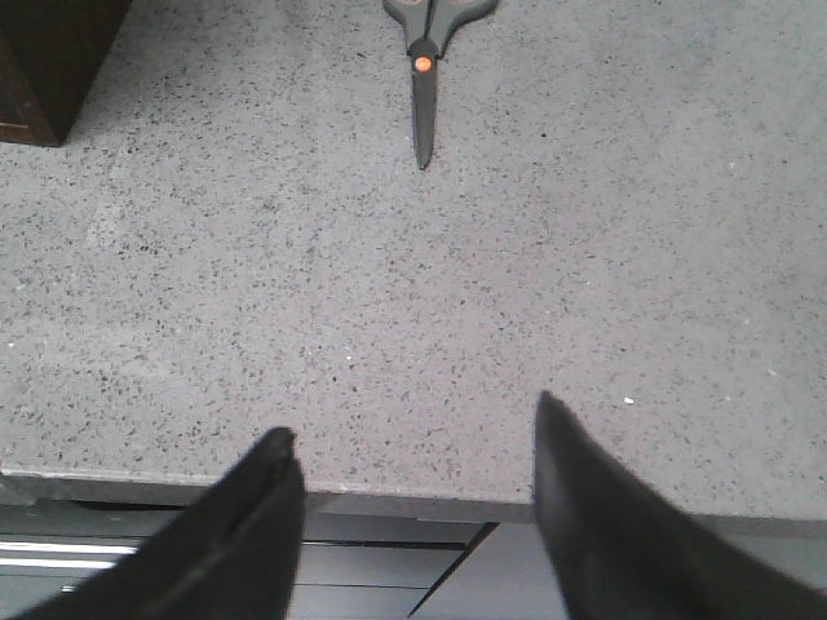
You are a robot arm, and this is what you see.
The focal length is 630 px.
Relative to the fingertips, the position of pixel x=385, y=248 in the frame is higher.
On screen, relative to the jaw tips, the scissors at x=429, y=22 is higher.
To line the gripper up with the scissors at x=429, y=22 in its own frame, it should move 7 mm to the right and 91 mm up.
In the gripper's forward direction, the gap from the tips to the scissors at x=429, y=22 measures 354 mm.
